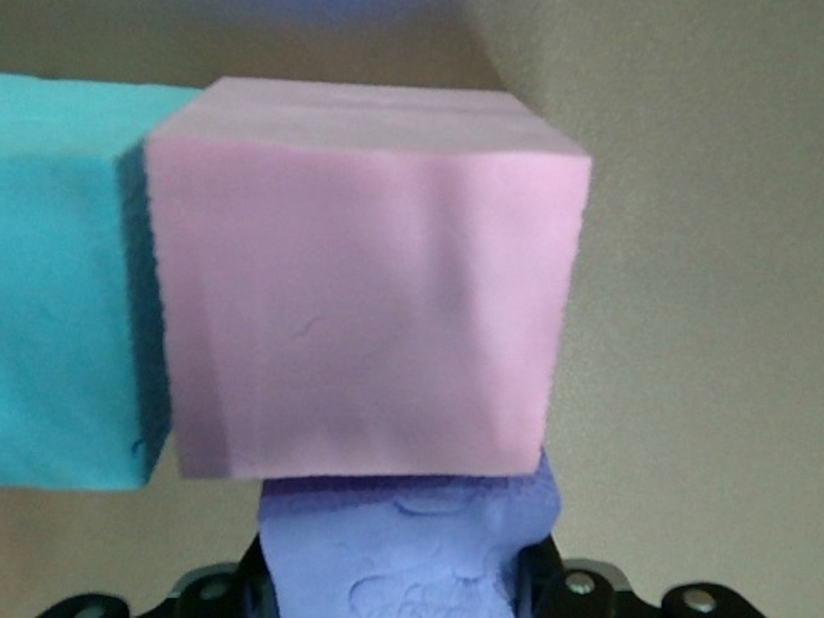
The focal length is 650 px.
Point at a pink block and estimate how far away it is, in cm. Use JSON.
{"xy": [367, 245], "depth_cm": 9.5}
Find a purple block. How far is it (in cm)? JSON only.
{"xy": [392, 568], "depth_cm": 12.4}
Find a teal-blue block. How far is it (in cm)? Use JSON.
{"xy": [39, 384], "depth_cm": 9.9}
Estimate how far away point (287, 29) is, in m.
0.14
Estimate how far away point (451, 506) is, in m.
0.12
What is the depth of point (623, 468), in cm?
19.9
